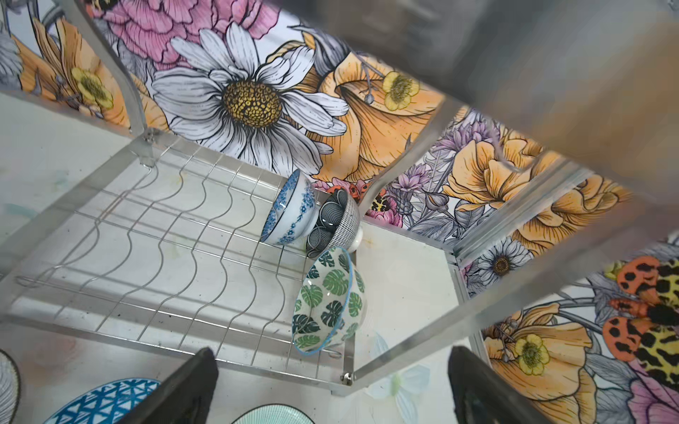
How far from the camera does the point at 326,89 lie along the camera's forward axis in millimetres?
395

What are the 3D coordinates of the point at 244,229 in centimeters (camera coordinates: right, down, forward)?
(-14.7, 0.8, 39.7)

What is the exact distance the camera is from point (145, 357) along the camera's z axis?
0.867 feet

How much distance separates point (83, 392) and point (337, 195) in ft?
1.187

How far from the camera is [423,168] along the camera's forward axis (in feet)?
1.585

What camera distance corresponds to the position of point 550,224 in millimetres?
456

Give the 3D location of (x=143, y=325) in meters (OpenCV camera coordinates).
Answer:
(-0.224, 0.111, 0.281)

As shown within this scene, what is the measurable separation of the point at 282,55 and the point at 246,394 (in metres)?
0.440

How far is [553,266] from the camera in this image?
0.367 ft

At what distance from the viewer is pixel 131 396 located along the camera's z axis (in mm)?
210

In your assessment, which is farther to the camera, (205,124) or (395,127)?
(205,124)

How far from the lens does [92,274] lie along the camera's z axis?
29.1 centimetres

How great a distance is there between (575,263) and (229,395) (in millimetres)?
325

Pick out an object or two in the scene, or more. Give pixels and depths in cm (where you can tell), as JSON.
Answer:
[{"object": "dark grey bowl", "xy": [333, 223]}, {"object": "blue floral bowl", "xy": [290, 214], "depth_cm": 31.2}, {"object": "green-leaf bowl", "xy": [329, 301], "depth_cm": 33.5}]

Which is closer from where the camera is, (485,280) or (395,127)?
(395,127)

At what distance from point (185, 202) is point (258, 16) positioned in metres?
0.276

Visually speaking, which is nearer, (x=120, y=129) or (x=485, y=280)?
(x=120, y=129)

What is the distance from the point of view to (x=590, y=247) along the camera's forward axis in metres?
0.102
